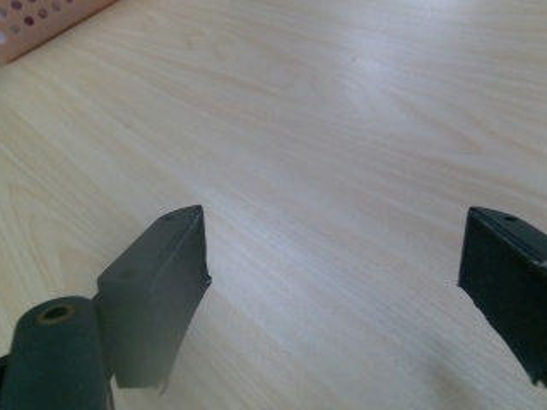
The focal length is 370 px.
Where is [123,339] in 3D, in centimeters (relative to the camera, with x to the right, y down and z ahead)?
(-2.7, 2.5, 7.0)

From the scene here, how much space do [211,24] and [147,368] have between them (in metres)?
0.321

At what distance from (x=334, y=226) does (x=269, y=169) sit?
53mm

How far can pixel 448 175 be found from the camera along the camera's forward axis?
0.173m

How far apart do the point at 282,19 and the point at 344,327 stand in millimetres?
259

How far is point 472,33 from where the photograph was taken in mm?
235

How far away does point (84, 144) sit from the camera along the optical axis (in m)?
0.263

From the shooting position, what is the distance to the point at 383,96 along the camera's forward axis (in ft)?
0.716

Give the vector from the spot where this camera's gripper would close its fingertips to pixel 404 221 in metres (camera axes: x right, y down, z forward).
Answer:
(0.042, 0.001, 0.053)

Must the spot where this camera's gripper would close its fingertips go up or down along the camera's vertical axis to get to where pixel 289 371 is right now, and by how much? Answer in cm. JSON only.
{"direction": "down", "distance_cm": 5.6}

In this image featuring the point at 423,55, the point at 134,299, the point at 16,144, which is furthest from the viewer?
the point at 16,144

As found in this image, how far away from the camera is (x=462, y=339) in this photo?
12.9cm

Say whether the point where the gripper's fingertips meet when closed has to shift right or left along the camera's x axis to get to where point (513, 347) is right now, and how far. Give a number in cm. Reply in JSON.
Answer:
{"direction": "right", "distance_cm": 3.4}

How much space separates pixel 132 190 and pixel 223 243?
75 mm

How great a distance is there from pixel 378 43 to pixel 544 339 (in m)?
0.233

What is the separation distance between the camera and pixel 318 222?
0.575 feet

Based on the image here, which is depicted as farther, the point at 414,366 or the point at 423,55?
the point at 423,55

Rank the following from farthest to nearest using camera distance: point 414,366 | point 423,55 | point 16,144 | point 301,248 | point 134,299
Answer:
point 16,144 > point 423,55 > point 301,248 > point 414,366 > point 134,299

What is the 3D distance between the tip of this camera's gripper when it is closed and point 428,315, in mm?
61

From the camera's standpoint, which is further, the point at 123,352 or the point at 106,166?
the point at 106,166

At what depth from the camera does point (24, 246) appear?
21.6 centimetres

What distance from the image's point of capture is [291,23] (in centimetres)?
29.9

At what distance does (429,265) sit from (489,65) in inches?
5.59

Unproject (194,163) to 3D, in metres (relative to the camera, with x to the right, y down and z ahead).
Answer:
(-0.046, -0.025, 0.223)

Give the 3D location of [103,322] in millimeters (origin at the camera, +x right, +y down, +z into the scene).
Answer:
(-30, 21, 68)

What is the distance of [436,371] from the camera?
0.125 m

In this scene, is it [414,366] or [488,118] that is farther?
[488,118]
